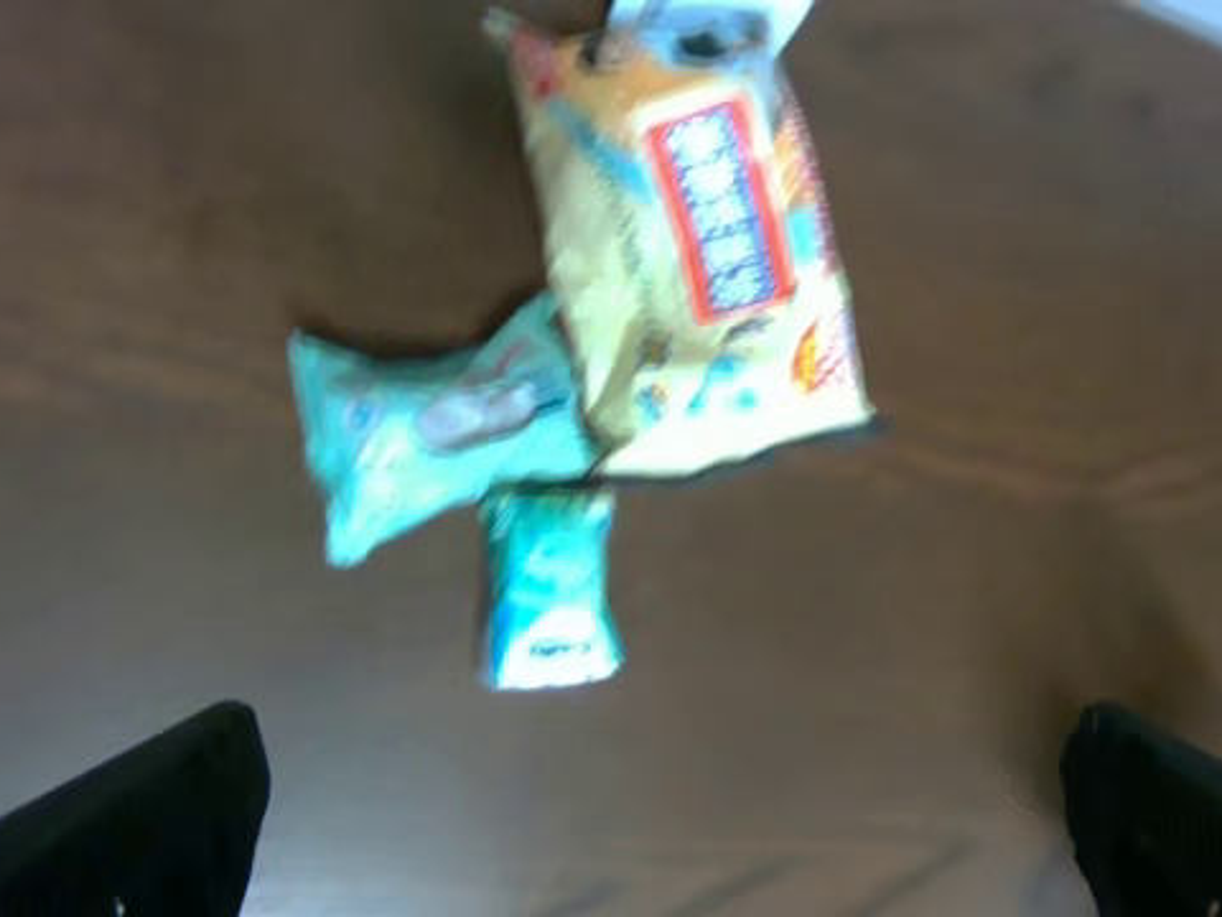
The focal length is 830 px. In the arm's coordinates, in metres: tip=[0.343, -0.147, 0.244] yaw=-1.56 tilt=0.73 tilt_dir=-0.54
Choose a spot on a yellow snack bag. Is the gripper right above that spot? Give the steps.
Yellow snack bag: pixel (698, 289)
Where the gripper would land: (378, 632)
Error right in the picture ≈ 0.113 m
Error up in the picture ≈ 0.141 m
Picture right, in the arm's axes = (cos(yaw), sin(yaw)) = (cos(-1.56), sin(-1.56)) = (0.011, -1.000)
Picture up, in the arm's axes = (-sin(yaw), cos(yaw)) = (1.000, 0.011)
Move = error right × picture right + error up × picture up = 0.113 × (0.011, -1.000) + 0.141 × (1.000, 0.011) = (0.142, -0.111) m
Target = tip + move = (0.343, -0.147) + (0.142, -0.111) = (0.485, -0.258) m
Distance to move = √(0.142² + (-0.111)²) = 0.180 m
Lined up (within 0.02 m)? 0.180 ≥ 0.02, so no
